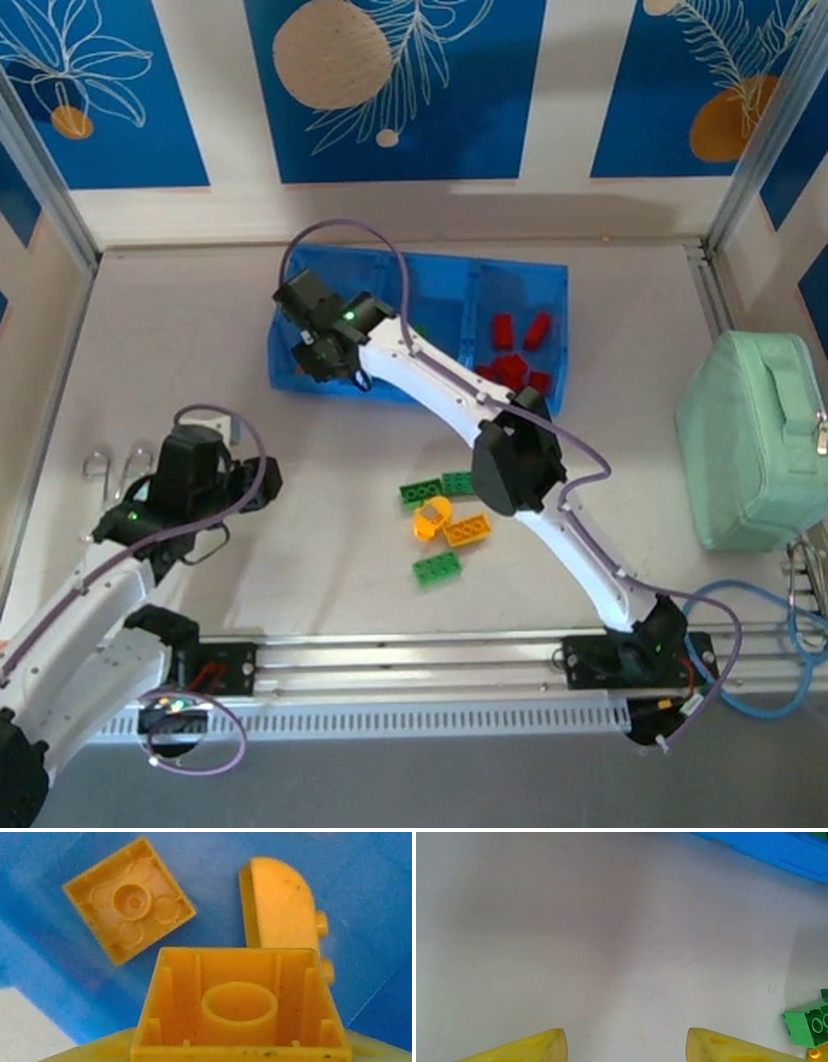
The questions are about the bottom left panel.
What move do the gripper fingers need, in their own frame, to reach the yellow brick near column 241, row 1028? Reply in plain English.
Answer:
To land the fingertips on the yellow brick near column 241, row 1028, translate the gripper 0.0 cm right, 1.6 cm up and 1.0 cm back.
